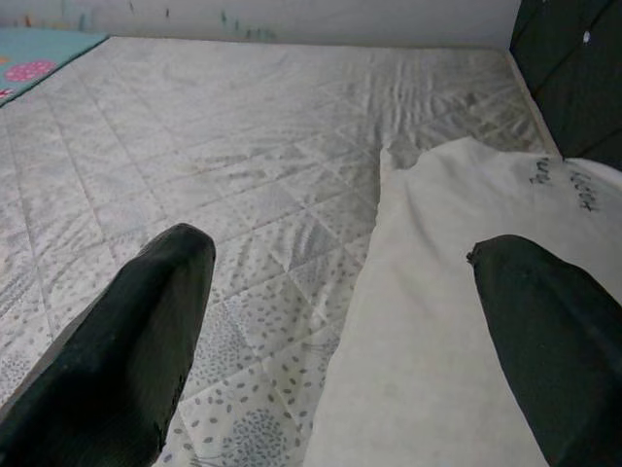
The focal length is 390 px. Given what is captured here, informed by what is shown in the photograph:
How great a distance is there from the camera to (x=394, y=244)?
398 millimetres

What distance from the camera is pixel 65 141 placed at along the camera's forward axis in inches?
31.94

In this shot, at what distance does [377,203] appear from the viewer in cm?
63.6

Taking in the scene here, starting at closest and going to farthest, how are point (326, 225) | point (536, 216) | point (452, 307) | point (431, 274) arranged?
point (452, 307)
point (431, 274)
point (536, 216)
point (326, 225)

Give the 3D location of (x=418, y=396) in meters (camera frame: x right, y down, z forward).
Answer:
(0.072, 0.113, 0.271)

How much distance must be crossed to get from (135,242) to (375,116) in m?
0.531

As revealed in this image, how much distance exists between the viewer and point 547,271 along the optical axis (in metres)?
0.078

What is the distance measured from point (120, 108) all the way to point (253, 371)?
2.438 feet

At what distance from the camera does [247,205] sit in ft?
2.104

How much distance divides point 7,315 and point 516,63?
112.7 centimetres

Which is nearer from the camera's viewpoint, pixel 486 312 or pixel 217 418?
pixel 486 312

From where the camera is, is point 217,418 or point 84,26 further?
point 84,26

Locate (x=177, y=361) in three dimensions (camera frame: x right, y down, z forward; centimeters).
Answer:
(-2.7, 2.5, 7.7)

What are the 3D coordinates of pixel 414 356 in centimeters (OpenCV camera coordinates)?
(7.5, 9.3, 29.4)

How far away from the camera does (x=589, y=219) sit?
1.217ft

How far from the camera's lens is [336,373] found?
33.2 centimetres

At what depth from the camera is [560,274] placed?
7.6 centimetres

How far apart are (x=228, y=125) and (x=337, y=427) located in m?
0.681

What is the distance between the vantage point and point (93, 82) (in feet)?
3.333

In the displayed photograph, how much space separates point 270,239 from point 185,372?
0.504 metres

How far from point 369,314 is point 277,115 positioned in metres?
0.610

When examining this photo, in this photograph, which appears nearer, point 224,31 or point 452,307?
point 452,307

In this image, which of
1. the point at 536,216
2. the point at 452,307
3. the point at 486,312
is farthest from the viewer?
the point at 536,216
